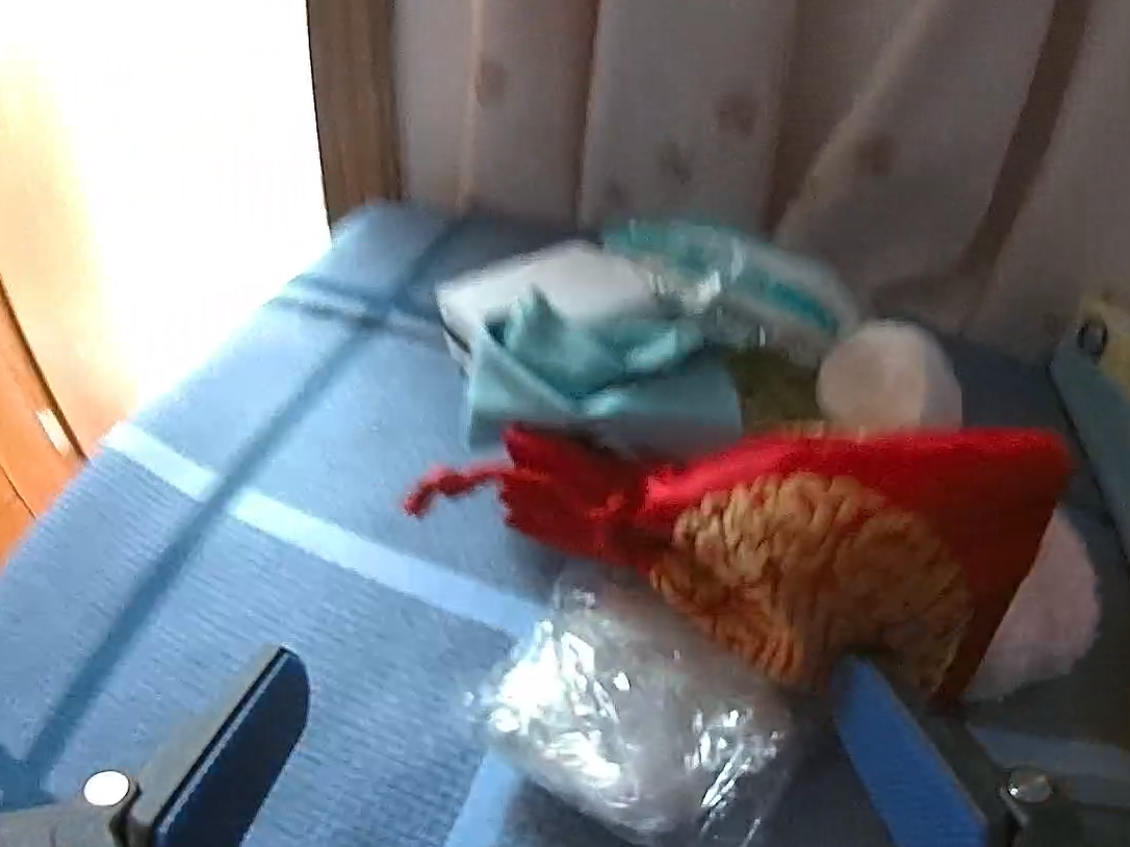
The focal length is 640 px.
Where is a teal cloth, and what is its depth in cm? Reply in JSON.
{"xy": [641, 386], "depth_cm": 14.1}
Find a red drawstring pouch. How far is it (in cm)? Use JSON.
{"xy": [803, 550], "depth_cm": 9.6}
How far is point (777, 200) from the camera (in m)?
0.250
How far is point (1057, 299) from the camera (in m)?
0.228
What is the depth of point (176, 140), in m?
0.503
